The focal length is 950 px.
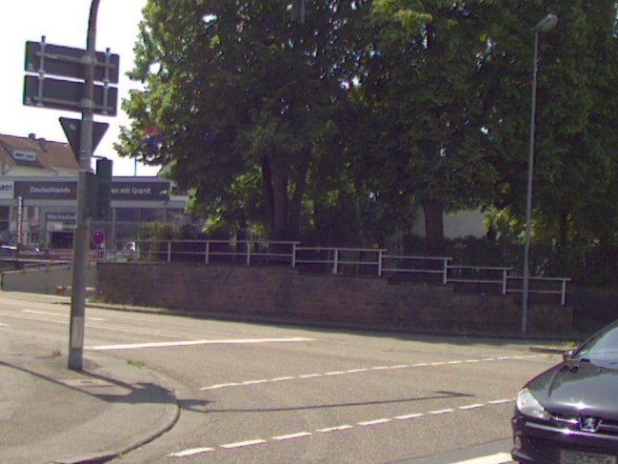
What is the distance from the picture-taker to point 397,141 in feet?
131

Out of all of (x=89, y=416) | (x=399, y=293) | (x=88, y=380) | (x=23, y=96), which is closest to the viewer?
(x=89, y=416)

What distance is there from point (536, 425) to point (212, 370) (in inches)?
352

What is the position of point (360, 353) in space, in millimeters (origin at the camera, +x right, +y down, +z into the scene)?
(1057, 2462, 20032)

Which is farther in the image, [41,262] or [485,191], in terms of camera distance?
[41,262]

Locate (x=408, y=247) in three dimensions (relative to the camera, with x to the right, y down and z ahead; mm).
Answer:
(3791, 585, 37311)

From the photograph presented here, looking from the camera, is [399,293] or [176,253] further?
[176,253]

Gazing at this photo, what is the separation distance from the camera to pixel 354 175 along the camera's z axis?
42029 millimetres

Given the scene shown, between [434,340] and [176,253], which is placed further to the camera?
[176,253]

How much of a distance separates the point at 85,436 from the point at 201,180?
96.6 ft

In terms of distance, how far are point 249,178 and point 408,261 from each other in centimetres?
938

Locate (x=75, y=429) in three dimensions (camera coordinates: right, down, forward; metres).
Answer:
(-2.34, 1.90, 9.19)

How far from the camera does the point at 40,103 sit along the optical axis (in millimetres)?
13899

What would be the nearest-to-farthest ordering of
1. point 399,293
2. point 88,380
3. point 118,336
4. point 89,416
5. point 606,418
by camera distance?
1. point 606,418
2. point 89,416
3. point 88,380
4. point 118,336
5. point 399,293

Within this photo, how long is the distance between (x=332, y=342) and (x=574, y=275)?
16.8 metres

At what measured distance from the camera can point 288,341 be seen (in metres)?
22.4

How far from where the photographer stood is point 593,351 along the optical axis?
824 centimetres

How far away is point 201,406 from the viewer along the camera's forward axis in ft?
38.6

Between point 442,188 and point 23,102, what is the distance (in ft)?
72.3

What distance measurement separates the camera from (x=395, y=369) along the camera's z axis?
55.2ft

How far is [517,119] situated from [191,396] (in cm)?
2352

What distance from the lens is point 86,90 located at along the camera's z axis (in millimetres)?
14145

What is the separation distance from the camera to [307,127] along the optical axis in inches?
1316
